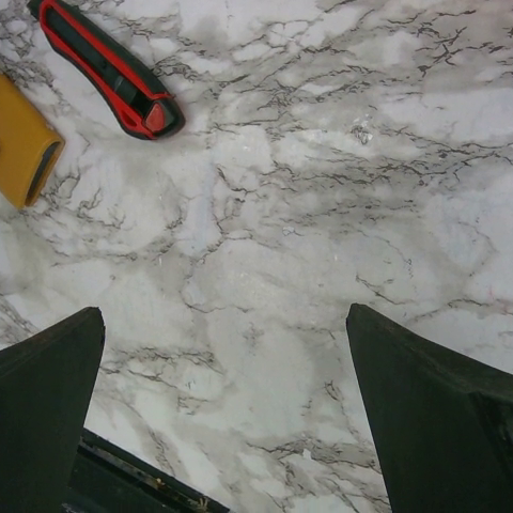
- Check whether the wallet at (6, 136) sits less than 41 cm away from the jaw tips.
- yep
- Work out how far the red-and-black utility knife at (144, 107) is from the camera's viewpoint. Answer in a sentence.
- The depth at the red-and-black utility knife at (144, 107) is 27.5 cm.
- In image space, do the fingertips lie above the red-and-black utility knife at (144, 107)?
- Nope.
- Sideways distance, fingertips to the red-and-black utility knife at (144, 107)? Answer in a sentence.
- The left-right offset of the red-and-black utility knife at (144, 107) with respect to the end effector is 5.6 cm to the left.
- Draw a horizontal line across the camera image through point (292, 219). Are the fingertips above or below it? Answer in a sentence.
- The fingertips appear below point (292, 219) in the camera image.
